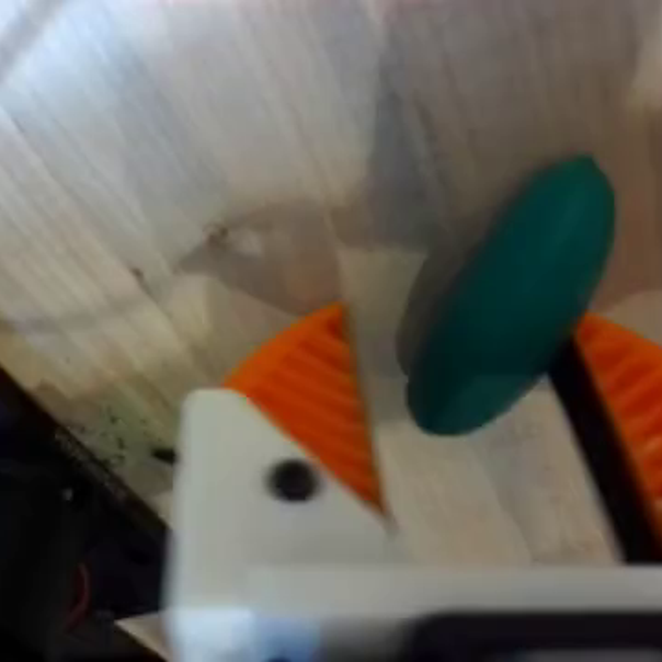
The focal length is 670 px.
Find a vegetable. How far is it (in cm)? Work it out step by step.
Location: (510, 295)
Edges: (426, 431), (603, 174)
Apparent size = √((603 - 426)² + (431 - 174)²) = 312 px
True size ≈ 8.6 cm
Depth = focal length · true size / apparent size = 670 · 8.6 / 312 = 18.5 cm
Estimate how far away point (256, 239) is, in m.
0.189
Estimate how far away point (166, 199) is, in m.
0.183
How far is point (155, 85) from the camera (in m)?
0.166
